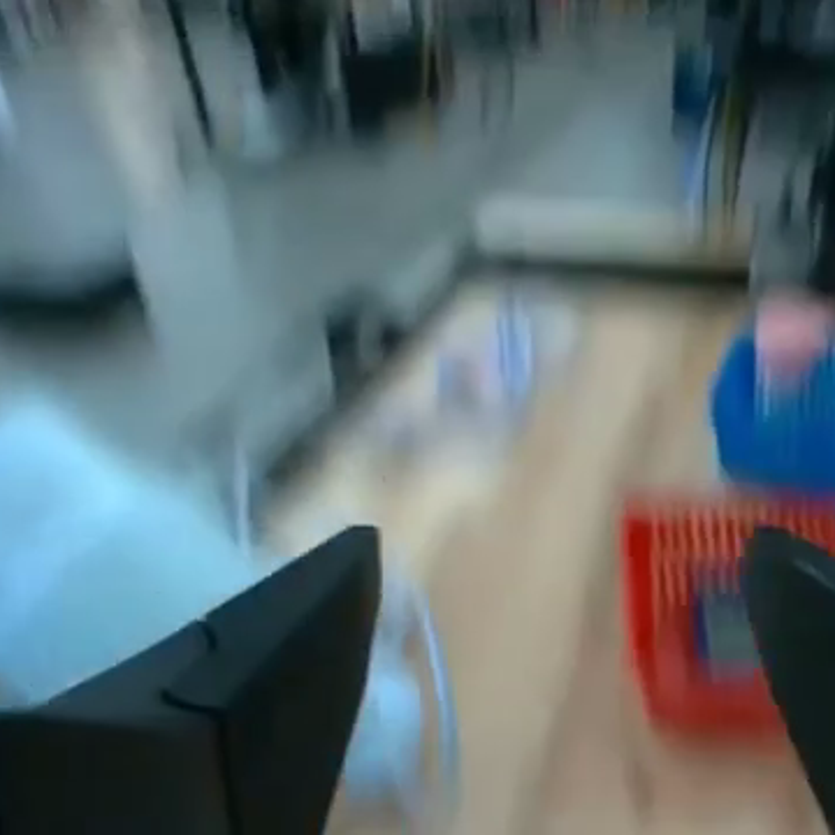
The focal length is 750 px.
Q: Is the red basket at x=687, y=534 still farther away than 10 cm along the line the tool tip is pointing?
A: yep
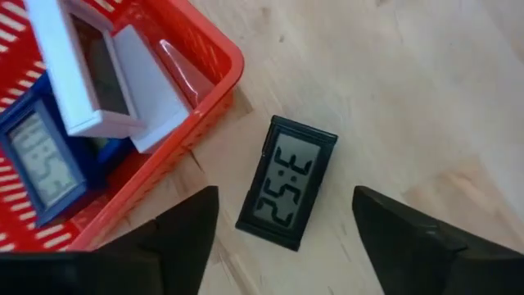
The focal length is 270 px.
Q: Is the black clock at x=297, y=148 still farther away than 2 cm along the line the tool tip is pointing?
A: yep
